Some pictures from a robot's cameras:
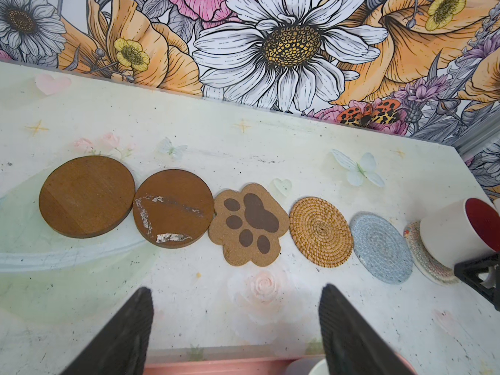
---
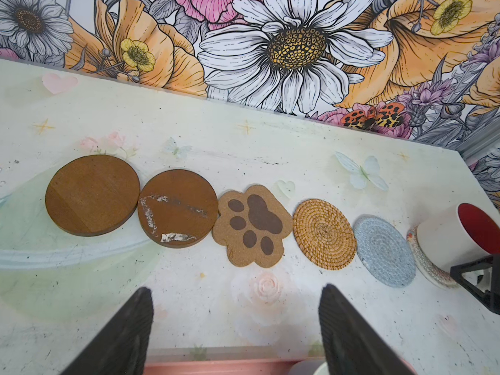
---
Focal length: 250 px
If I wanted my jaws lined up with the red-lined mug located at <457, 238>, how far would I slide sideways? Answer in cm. Right by 33 centimeters
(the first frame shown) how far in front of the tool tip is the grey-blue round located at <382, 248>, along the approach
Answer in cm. About 24 centimeters
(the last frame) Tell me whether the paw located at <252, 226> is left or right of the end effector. Right
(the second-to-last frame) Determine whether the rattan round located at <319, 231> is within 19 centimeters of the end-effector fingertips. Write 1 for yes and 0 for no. 0
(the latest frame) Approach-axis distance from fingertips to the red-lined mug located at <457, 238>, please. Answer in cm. About 22 centimeters
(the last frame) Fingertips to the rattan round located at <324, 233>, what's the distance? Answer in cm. About 33 centimeters
